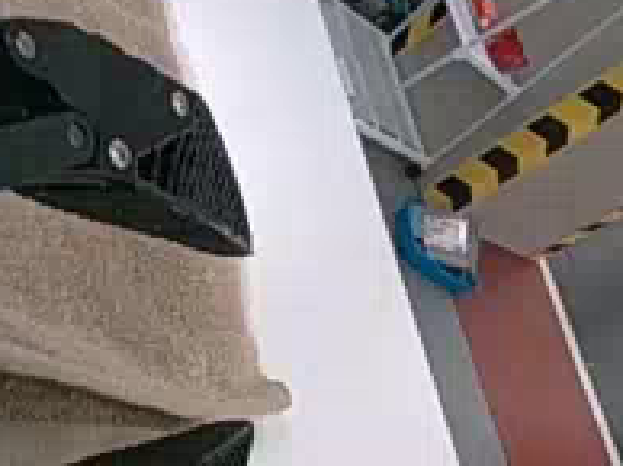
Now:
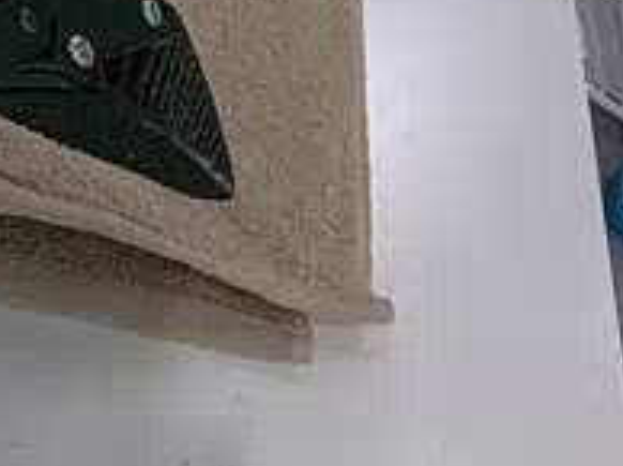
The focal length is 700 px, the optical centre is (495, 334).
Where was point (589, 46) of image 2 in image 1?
[354, 84]
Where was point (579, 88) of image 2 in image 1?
[348, 127]
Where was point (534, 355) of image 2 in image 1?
[348, 438]
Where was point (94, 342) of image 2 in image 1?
out of view
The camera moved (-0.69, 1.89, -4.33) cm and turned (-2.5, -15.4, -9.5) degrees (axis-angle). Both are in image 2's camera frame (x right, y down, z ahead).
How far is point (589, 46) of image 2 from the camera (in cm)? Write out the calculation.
In image 1: (354, 84)
Lens distortion: small
Corrected for the turn = (354, 84) rotated by (2.5, 15.4, 9.5) degrees = (588, 47)
Shift in x = 588 - 589 = -1 px, too small to triangulate
Depth by eye: about 218.5 cm
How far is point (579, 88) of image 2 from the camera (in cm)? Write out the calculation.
In image 1: (348, 127)
Lens distortion: small
Corrected for the turn = (348, 127) rotated by (2.5, 15.4, 9.5) degrees = (575, 90)
Shift in x = 575 - 579 = -4 px, too small to triangulate
Depth by eye: about 50.4 cm
